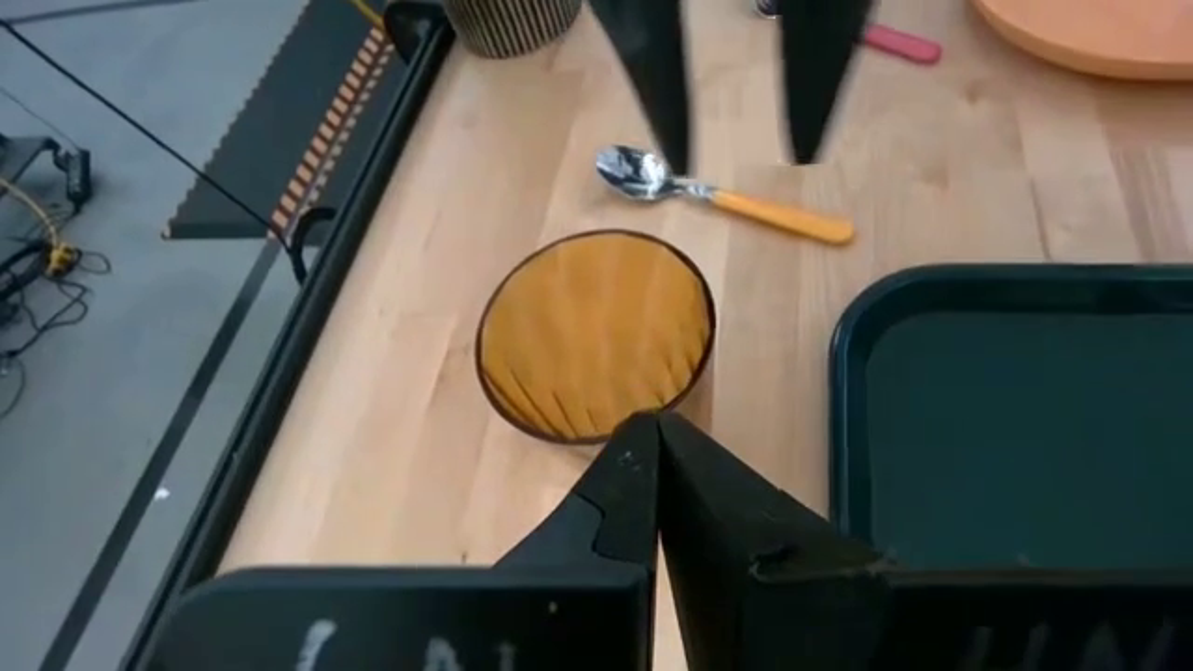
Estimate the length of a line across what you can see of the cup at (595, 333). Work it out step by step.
True size ≈ 8.9 cm
Opposite edges: (484, 389), (704, 279)
Apparent size = sqrt((704 - 484)^2 + (389 - 279)^2) = 246 px
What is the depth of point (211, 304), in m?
1.826
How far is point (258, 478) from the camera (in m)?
0.413
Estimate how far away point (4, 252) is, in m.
2.158
